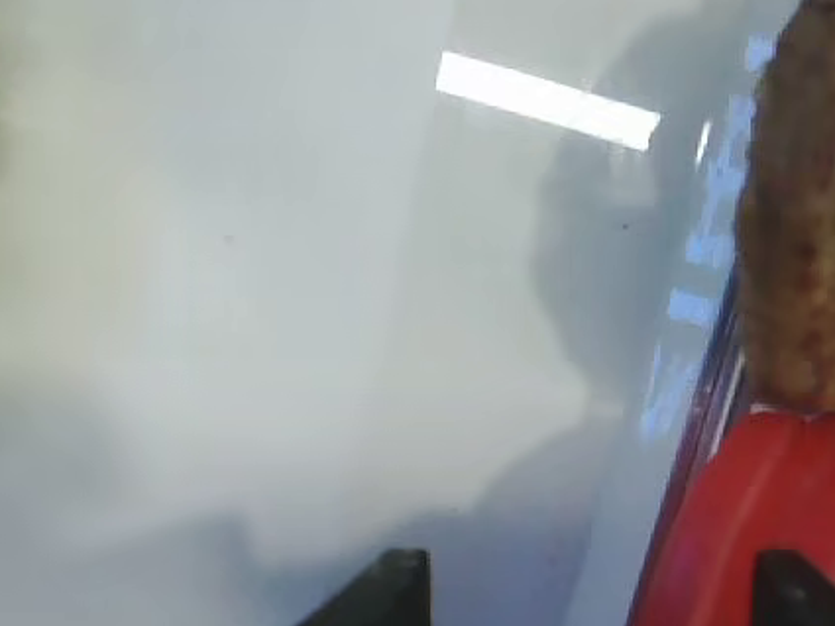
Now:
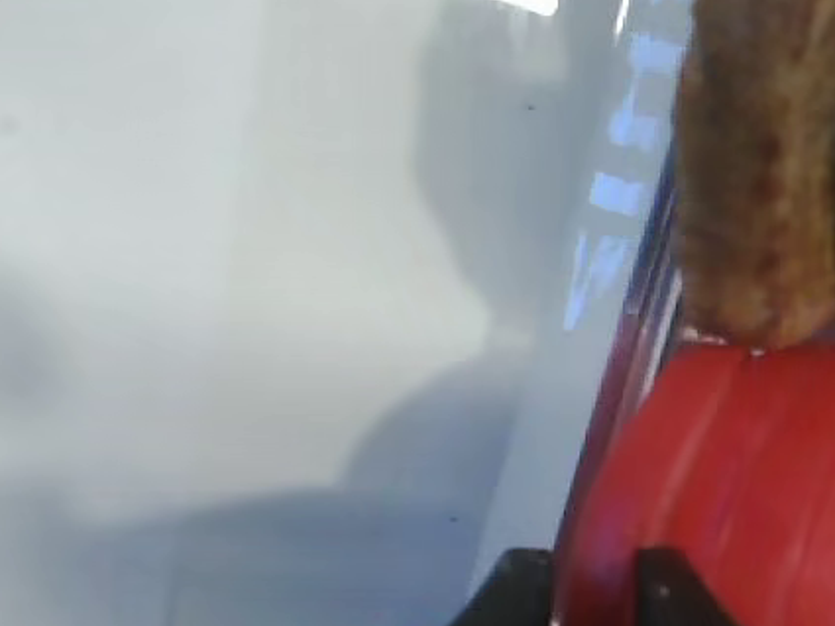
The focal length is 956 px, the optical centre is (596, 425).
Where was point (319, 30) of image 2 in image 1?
[463, 168]
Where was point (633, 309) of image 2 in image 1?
[705, 388]
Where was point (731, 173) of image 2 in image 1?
[779, 271]
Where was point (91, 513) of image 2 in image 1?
[262, 546]
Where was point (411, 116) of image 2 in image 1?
[531, 233]
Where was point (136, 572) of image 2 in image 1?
[294, 597]
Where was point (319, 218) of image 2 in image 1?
[455, 312]
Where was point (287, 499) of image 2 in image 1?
[417, 541]
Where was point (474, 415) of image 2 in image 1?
[572, 474]
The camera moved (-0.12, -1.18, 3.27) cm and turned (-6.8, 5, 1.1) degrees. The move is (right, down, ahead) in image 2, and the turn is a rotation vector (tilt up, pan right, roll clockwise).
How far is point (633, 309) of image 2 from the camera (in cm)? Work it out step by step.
In image 1: (705, 388)
Lens distortion: small
Without the rotation = (705, 388) rotated by (6.8, -5, -1.1) degrees = (620, 273)
Parallax in y = 273 - 309 = -36 px
Pixels from centre = 273 - 425 = -152 px
Depth = (focal length * move down - pixels from centre * move ahead) / parallax = (956 * (-1.18) - (-152) * 3.27) / (-36) = (-1128.08 - (-497.04)) / (-36) = -631.04 / (-36) = 17.5 cm
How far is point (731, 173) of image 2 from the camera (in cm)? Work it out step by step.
In image 1: (779, 271)
Lens distortion: small
Without the rotation = (779, 271) rotated by (6.8, -5, -1.1) degrees = (693, 152)
Parallax in x = 693 - 731 = -38 px
Pixels from centre = 693 - 596 = 97 px
Depth = (focal length * move right - pixels from centre * move ahead) / parallax = (956 * (-0.12) - 97 * 3.27) / (-38) = (-114.72 - 317.19) / (-38) = -431.91 / (-38) = 11.4 cm
